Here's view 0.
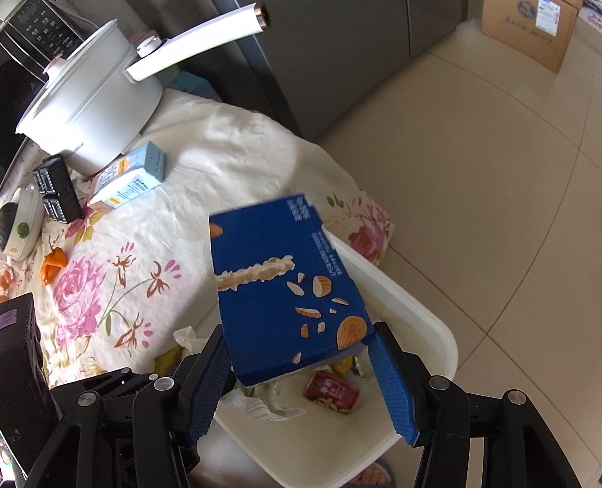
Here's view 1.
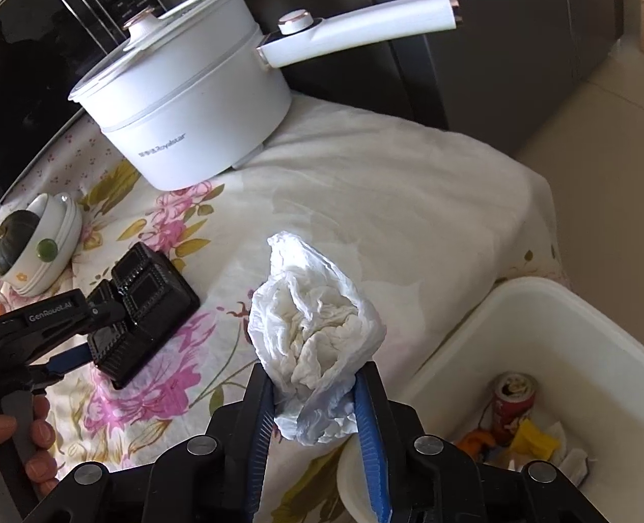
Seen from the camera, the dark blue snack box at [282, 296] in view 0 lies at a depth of 9 cm.
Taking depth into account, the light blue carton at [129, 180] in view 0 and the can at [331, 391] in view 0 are 42 cm apart.
